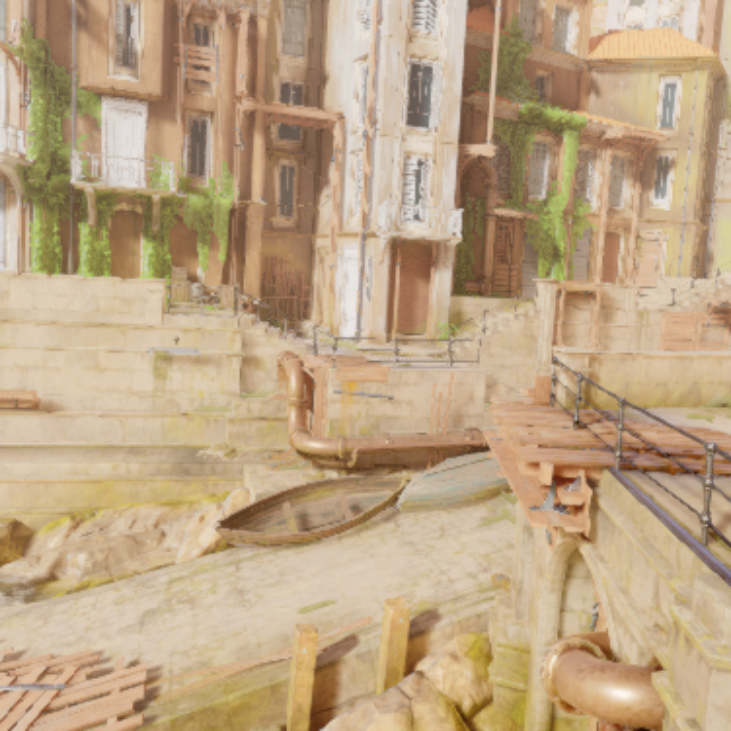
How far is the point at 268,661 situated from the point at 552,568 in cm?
607

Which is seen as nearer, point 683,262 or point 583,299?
point 583,299

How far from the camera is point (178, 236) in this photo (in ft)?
88.1

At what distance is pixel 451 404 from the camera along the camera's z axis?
20873mm

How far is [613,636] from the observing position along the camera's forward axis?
290 inches

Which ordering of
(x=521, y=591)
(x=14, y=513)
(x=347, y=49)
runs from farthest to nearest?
(x=347, y=49)
(x=14, y=513)
(x=521, y=591)

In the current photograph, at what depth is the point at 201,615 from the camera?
14883mm

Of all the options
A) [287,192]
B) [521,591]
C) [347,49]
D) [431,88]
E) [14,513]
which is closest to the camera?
[521,591]

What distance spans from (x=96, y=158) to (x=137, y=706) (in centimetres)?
1916

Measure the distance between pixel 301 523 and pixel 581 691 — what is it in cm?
1289

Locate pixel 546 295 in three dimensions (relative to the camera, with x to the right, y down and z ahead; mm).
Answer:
(7428, -2898, 24654)

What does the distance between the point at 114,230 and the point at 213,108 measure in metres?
6.61

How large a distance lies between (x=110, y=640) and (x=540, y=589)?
9522 mm

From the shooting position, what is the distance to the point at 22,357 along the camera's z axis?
70.5 feet

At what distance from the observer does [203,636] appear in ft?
46.2

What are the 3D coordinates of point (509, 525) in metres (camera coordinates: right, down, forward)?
(3.99, 4.30, 16.96)

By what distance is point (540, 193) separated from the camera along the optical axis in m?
30.4

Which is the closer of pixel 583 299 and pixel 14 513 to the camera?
pixel 14 513

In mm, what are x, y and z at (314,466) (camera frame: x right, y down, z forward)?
(-1517, 3160, 20262)

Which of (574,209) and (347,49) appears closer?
(347,49)

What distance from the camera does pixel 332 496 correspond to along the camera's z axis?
1877 cm

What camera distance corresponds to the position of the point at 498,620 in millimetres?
12524

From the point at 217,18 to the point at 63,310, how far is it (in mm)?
13997
